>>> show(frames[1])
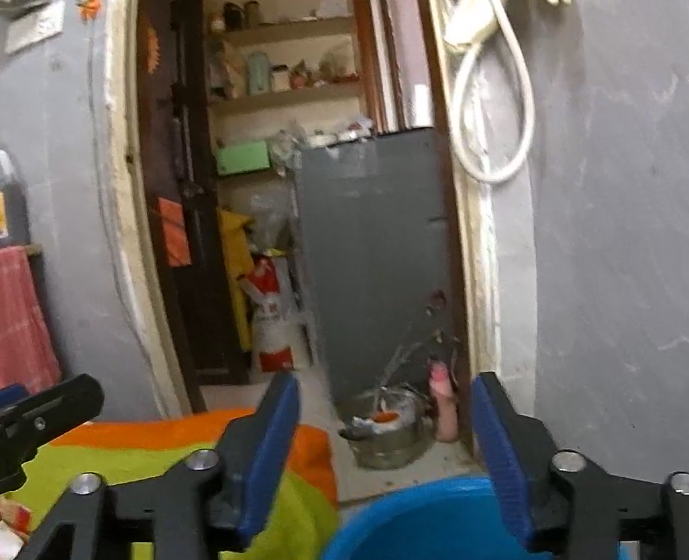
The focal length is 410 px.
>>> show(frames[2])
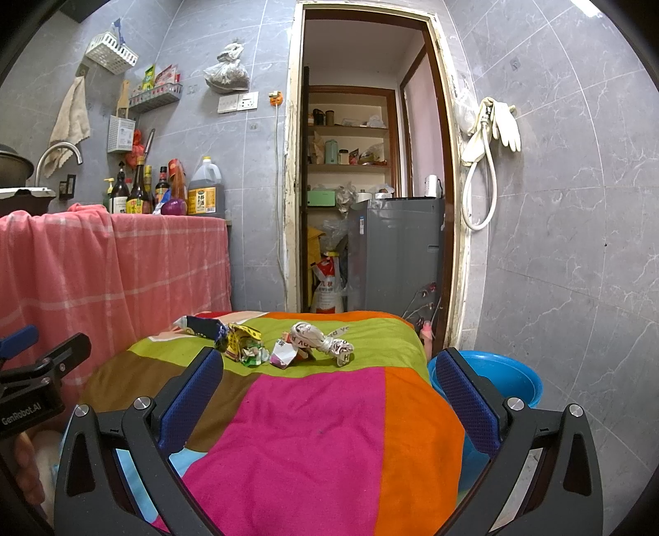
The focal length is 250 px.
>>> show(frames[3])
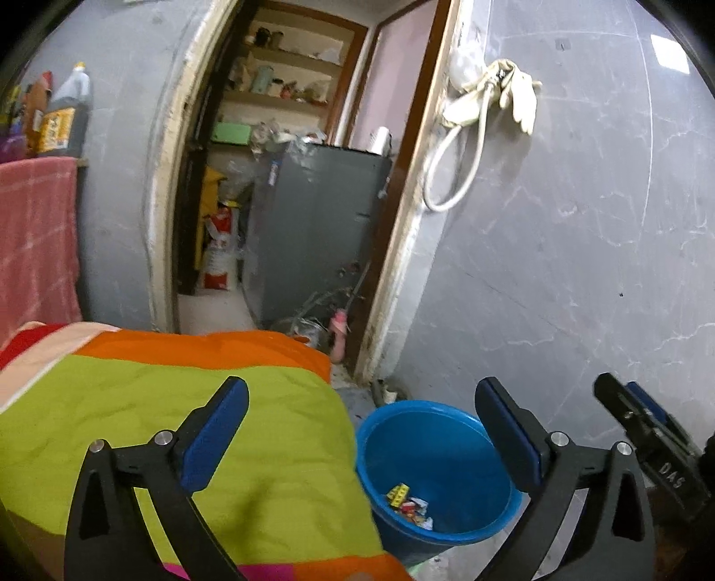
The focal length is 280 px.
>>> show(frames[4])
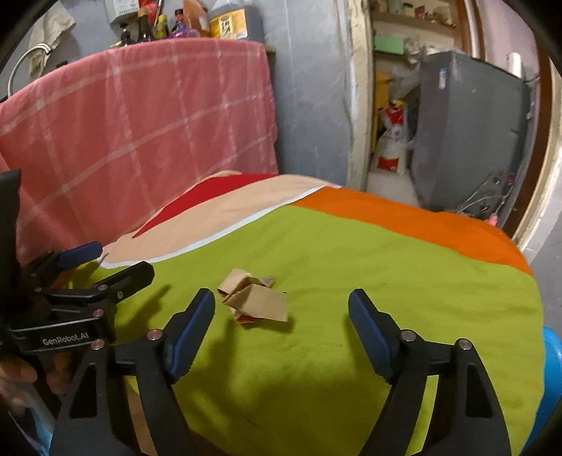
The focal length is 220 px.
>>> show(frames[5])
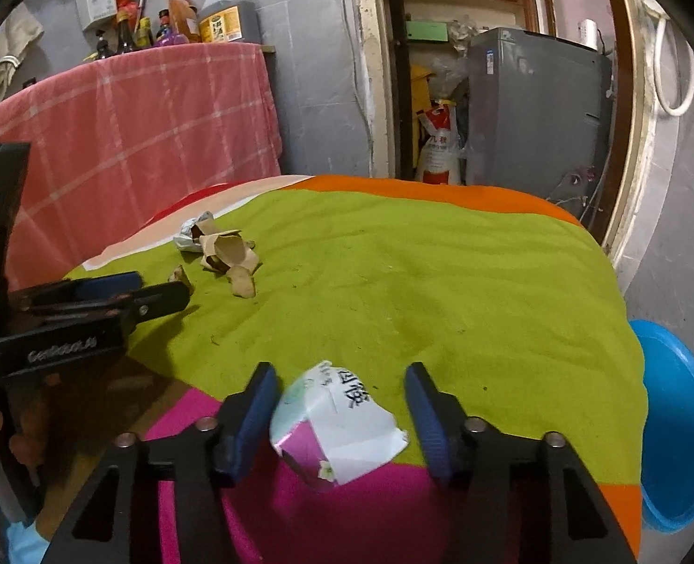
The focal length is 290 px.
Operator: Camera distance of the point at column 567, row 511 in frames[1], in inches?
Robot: 2.6 inches.
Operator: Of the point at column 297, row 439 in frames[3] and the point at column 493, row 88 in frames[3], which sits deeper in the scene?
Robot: The point at column 493, row 88 in frames[3].
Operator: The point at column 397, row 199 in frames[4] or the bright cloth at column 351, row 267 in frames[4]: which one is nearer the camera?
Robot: The bright cloth at column 351, row 267 in frames[4].
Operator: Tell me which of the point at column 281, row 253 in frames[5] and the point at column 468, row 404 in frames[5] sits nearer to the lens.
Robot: The point at column 468, row 404 in frames[5].
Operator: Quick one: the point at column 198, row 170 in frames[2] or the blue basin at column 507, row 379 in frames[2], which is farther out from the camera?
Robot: The point at column 198, row 170 in frames[2].
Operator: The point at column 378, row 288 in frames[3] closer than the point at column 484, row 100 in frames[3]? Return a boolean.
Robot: False
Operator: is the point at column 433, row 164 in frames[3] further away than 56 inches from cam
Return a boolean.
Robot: False
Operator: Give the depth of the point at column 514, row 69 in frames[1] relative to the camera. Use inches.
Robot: 28.8 inches.
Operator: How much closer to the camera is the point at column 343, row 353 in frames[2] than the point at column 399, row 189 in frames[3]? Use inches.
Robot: 19.5 inches.
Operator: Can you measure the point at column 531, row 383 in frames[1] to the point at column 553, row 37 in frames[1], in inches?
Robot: 30.0 inches.
